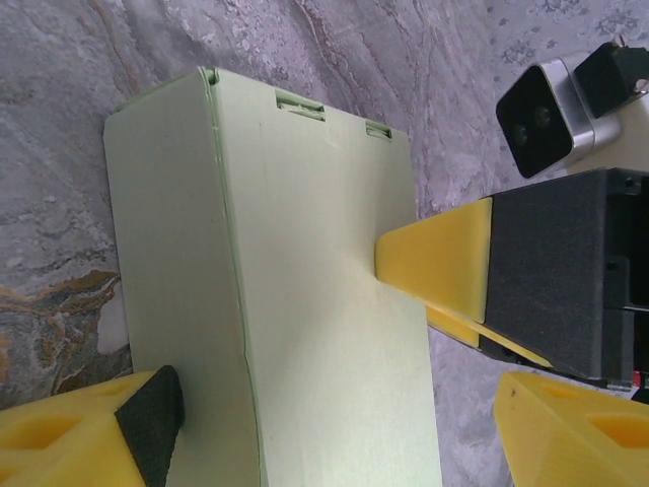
Looking at this photo, is the point at x=421, y=428 farther from the camera than the paper box at x=325, y=264?
yes
How much distance separates the camera from the point at x=54, y=179? Round it.
About 0.09 m.
What's nearer the camera in this picture, the point at x=44, y=428 or the point at x=616, y=188?
Should be the point at x=44, y=428.
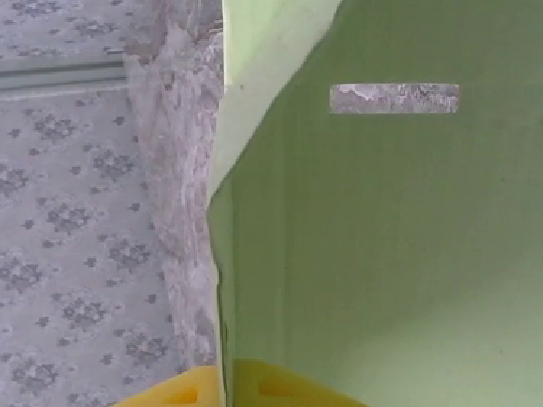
Looking at this photo, is the point at x=220, y=31 farther from the camera than the point at x=39, y=3?
no
How much distance separates the camera from the point at x=199, y=112? Round it.
About 0.42 m.
What's nearer the camera in this picture, the point at x=47, y=278 or the point at x=204, y=119?
Should be the point at x=204, y=119.
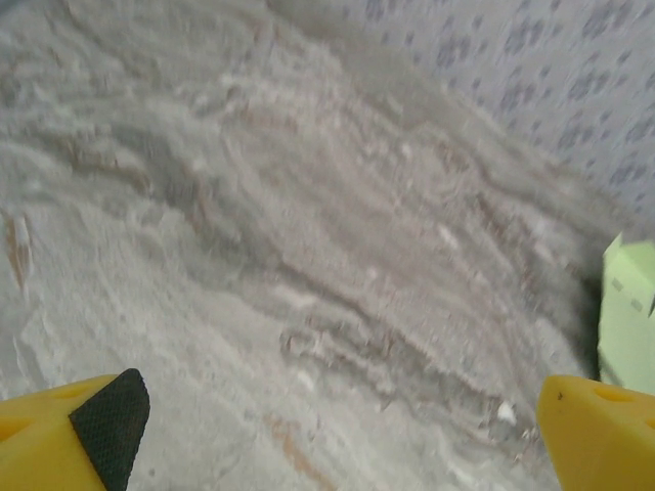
Looking at this photo, is the point at x=314, y=161 farther from the camera than the paper box at x=629, y=307?
no
How much distance separates the camera from the point at x=255, y=433? Round it.
About 0.27 m.
What's nearer the camera in this picture, the point at x=95, y=413 or the point at x=361, y=226?
Should be the point at x=95, y=413.
